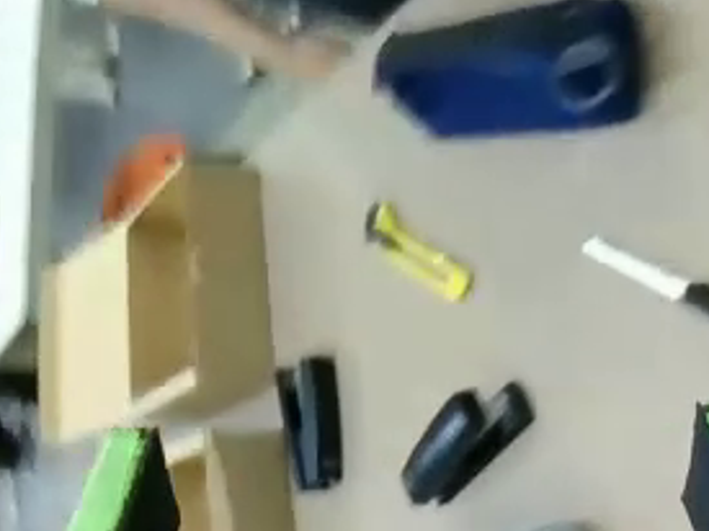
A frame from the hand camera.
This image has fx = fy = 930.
Query: Along the viewing direction, how far away is pixel (519, 274)? Answer in centimeters.
Result: 64.6 centimeters.
Query: How far away from the viewer does the navy pouch seen at (516, 65) sit? Answer in centimeters.
Result: 54.3 centimeters.
Query: From this vantage point, how far off is pixel (148, 300)? Answer in centimeters.
Result: 110.1 centimeters.
